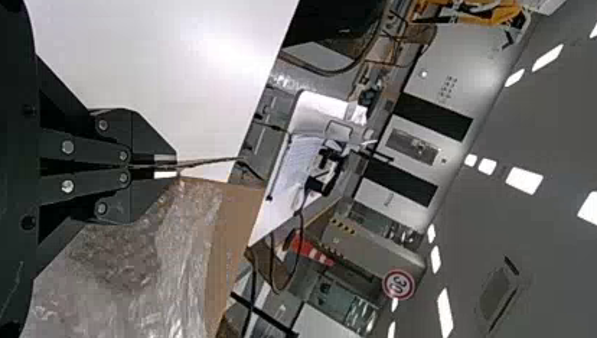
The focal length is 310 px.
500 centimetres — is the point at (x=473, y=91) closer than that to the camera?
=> No
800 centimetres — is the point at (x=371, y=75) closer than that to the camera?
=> Yes
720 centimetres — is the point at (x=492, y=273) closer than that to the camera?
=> Yes
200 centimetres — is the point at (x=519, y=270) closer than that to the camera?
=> No
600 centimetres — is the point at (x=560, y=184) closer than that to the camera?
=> Yes
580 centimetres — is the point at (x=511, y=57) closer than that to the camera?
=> No
